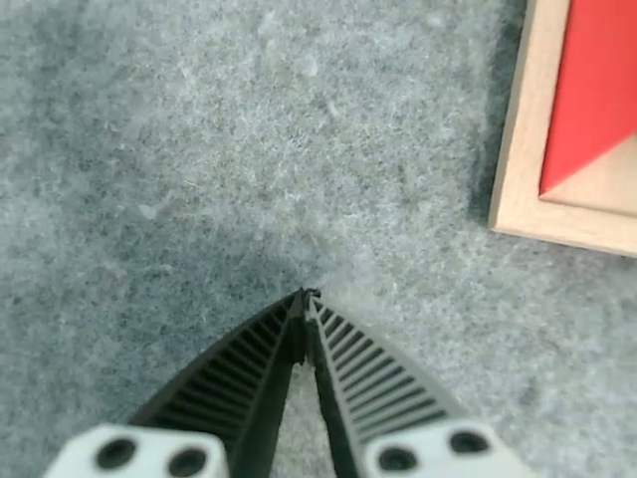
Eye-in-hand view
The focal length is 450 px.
### For this image, determine the depth of point (508, 397). Report lengths in inches. Round it. Answer in a sentence.
The camera is separated from point (508, 397) by 5 inches.

### Looking at this photo, what's the depth of point (432, 182) (inches)? Round it. Answer in a sentence.
The photo places point (432, 182) at a depth of 5 inches.

### What's the depth of point (130, 412) in this frame (inches)? Round it. Answer in a sentence.
The distance from the camera to point (130, 412) is 5 inches.

### What's the distance from my viewpoint to point (5, 85) (inches)? Round it. Answer in a sentence.
Point (5, 85) sits 6 inches from the camera.

### How much is the distance from point (508, 397) to point (231, 310) (inches)? Round it. Answer in a sentence.
The distance of point (508, 397) from point (231, 310) is about 3 inches.

